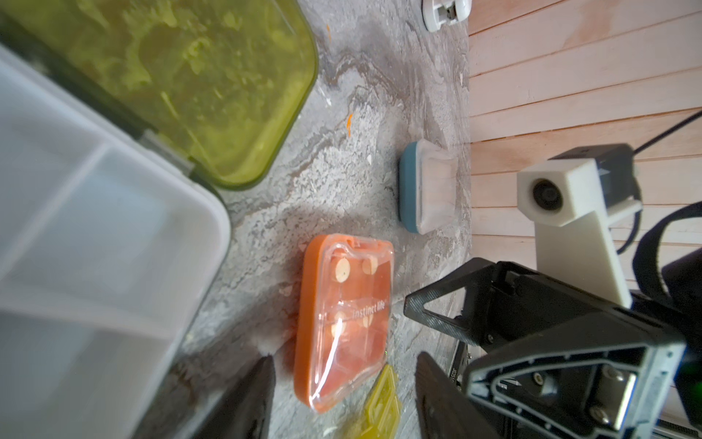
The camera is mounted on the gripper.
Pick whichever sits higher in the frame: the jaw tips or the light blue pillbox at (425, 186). the light blue pillbox at (425, 186)
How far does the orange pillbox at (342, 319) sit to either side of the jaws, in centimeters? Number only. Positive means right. -0.1
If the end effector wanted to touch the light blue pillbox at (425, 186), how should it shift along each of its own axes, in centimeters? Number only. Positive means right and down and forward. (6.2, -2.7, 11.9)
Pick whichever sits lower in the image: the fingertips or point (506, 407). point (506, 407)
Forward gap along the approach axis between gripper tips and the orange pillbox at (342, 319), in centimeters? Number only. 1.5
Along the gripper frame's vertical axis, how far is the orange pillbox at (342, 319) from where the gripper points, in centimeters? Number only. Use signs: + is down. -0.6
